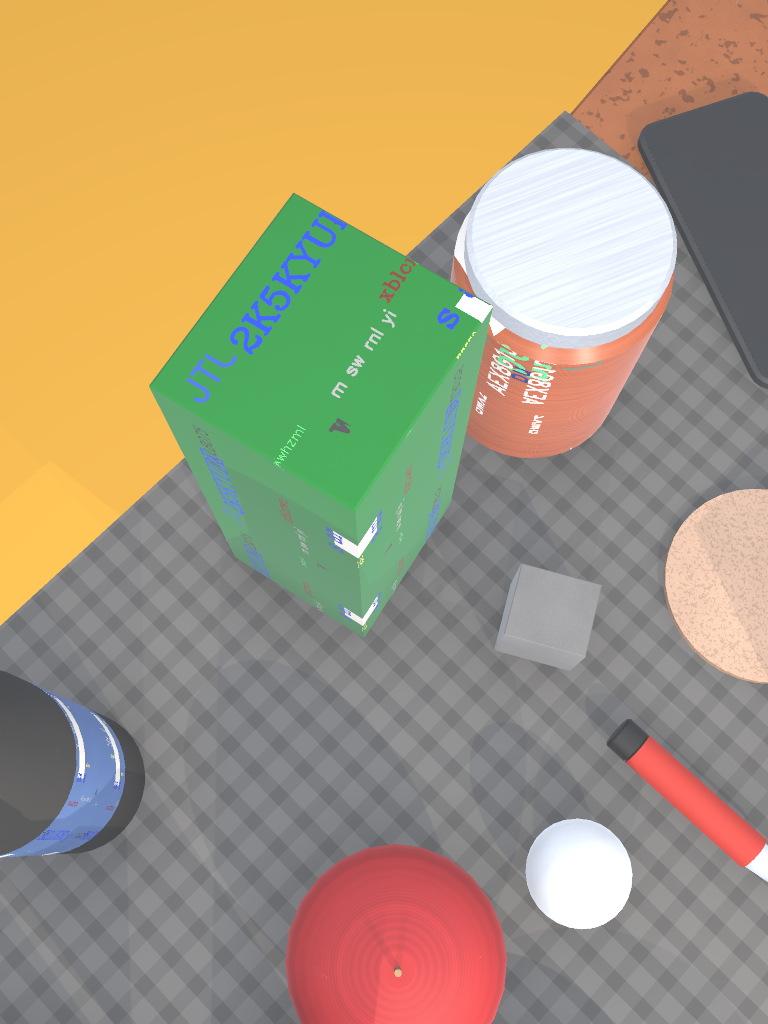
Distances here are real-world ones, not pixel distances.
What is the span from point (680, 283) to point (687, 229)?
2.7 cm

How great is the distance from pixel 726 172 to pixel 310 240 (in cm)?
31.5

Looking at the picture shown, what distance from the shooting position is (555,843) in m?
0.45

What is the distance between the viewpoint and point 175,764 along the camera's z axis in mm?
487

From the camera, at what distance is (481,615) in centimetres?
50.7

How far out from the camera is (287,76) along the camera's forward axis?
1487 millimetres

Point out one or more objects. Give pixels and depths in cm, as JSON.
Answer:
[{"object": "marker", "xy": [690, 797], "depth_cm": 47.0}, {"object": "box", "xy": [327, 408], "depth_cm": 31.6}]

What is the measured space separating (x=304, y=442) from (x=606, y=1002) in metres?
0.29

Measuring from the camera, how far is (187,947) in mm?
466

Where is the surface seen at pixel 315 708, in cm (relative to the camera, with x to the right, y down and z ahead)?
(-3.0, 8.7, 49.5)

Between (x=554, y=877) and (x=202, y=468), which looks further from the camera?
(x=554, y=877)

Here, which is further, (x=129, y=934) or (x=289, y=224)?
(x=129, y=934)

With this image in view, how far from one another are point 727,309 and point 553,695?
206 mm

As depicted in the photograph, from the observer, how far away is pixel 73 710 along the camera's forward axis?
0.40 metres

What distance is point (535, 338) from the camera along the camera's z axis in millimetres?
410

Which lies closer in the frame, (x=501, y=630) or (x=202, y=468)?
(x=202, y=468)

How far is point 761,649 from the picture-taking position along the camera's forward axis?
1.637 feet

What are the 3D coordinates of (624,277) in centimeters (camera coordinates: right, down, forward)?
(8.8, -8.5, 40.7)
